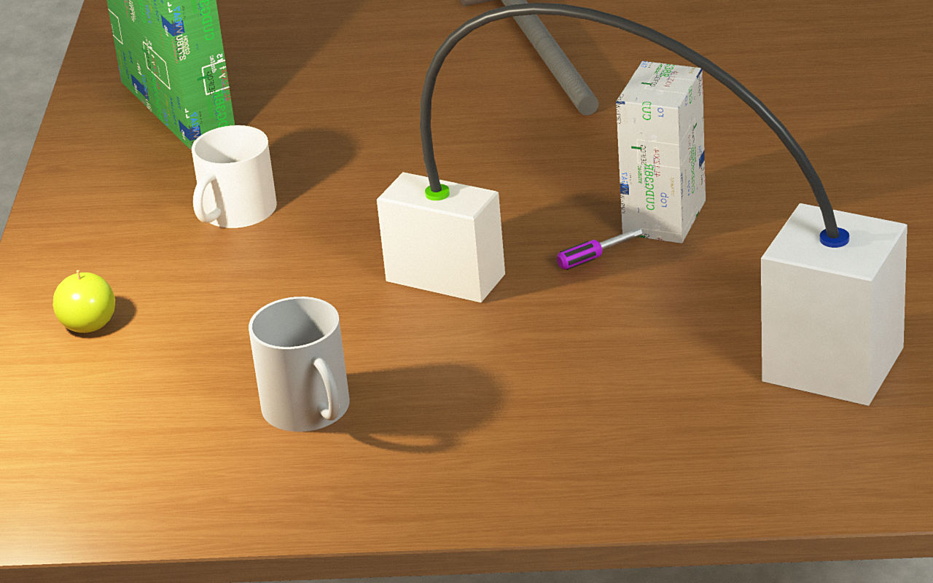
Tell me how far into the scene the point at column 388, row 221 sits, measured from the camera.
~2.47 m

Distance, the screwdriver at pixel column 591, row 250 to the mug at pixel column 233, row 177?
~0.39 m

From where this photo was taken, how far away is the screwdriver at pixel column 591, row 250?
~2.51 m

Figure out whether the point at column 401, row 410 or the point at column 177, row 45 is nearer the camera.
the point at column 401, row 410

How far is the mug at pixel column 233, row 177 from where the picture was taken?
~2.59 m

How far is the box at pixel column 661, row 150 from where the picture was taken?
~2.48 m

Would the point at column 633, row 51 be more than 7.1 m from the camera in this shot? (Y/N)
N

How far is the point at column 224, row 101 from where the picture was taken?
~2.76 m

